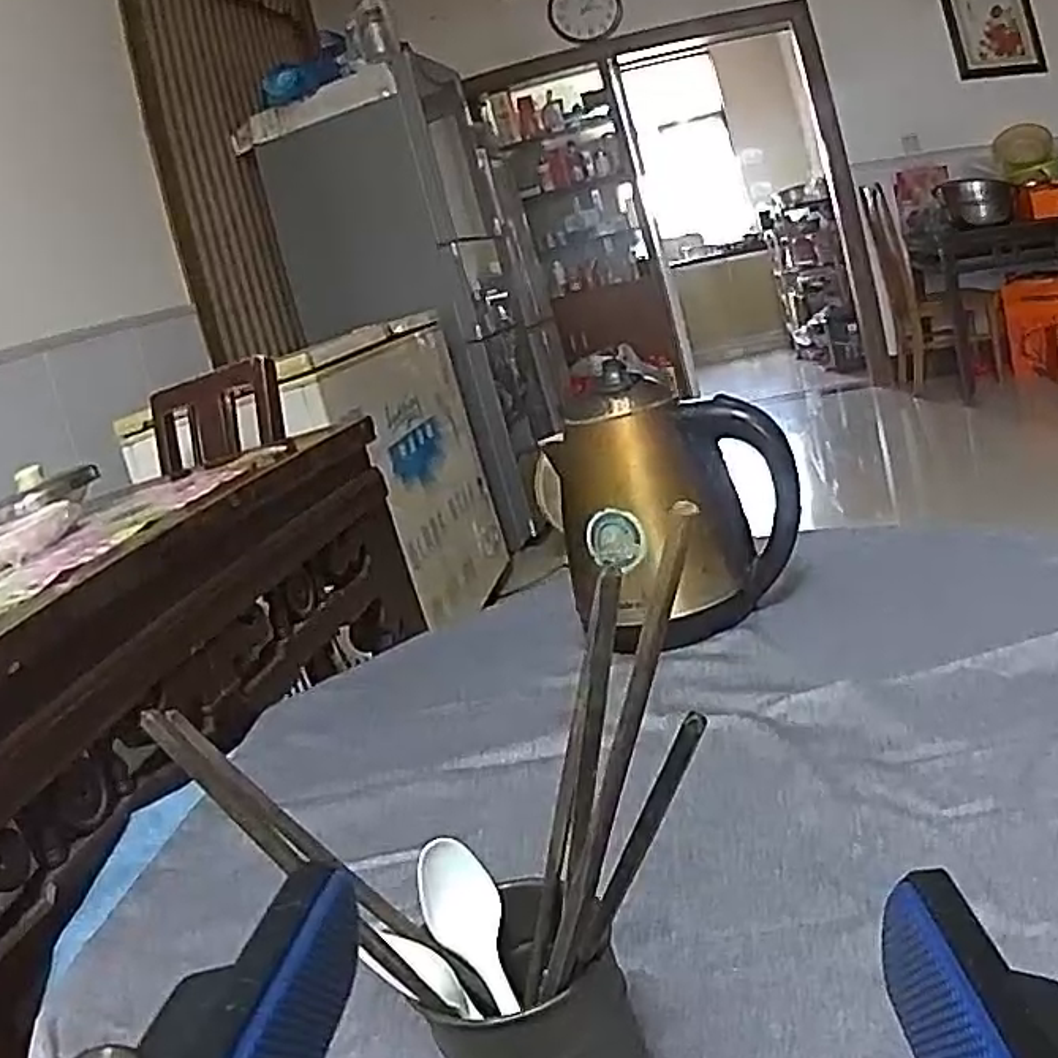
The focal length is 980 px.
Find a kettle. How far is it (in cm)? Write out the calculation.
Position in the image: (634, 451)
Opposite edges: (543, 466), (790, 556)
Size in the image = sqrt((790 - 543)**2 + (556 - 466)**2) = 263 px
True size ~ 22.4 cm
Distance from the camera = focal length * true size / size in the image = 980 * 22.4 / 263 = 83.5 cm
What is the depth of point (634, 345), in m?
4.870
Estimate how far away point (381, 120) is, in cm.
289.0
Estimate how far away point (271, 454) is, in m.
1.147
